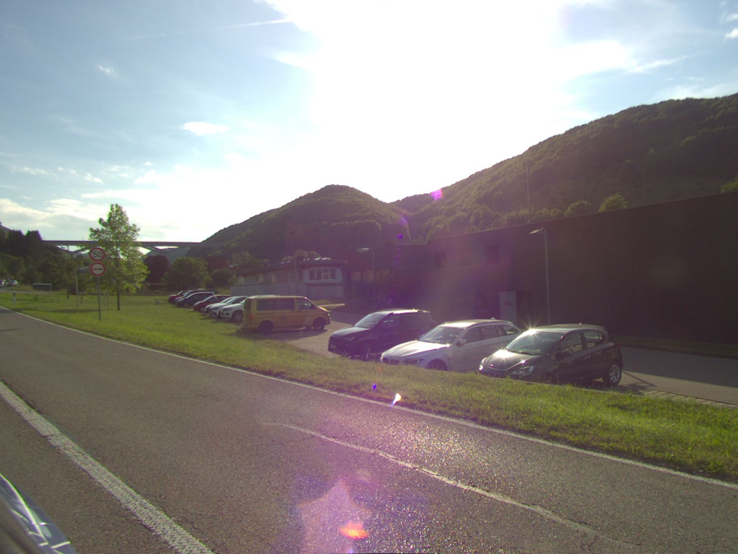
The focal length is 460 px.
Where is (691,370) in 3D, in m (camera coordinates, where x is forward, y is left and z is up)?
(12.63, -9.11, -2.58)

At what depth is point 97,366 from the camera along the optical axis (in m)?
8.75

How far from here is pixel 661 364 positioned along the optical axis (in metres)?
13.8

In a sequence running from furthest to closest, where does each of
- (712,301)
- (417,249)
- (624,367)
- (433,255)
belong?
1. (417,249)
2. (433,255)
3. (712,301)
4. (624,367)

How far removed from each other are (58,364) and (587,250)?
69.4ft

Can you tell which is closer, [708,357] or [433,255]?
[708,357]

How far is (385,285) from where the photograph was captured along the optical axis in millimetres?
33454

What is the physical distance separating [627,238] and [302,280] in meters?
47.2

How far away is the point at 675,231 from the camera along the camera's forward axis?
724 inches

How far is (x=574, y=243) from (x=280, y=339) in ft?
50.6

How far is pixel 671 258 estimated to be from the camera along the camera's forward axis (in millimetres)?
18537

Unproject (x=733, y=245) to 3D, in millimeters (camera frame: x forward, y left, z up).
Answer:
(16597, -13628, 1128)

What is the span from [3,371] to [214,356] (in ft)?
11.4

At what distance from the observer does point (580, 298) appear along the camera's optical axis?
22.3 m

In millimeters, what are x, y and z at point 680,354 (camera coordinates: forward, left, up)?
(15316, -10669, -2585)

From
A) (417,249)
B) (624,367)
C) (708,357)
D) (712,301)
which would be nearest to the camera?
(624,367)

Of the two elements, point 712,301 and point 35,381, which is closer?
point 35,381

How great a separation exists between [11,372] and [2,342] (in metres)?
5.85

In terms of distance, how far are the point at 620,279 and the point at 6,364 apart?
856 inches

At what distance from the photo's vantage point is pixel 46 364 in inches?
353

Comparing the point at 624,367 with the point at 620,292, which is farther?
the point at 620,292

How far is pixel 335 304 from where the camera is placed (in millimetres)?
50635

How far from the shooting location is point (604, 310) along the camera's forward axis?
2131cm
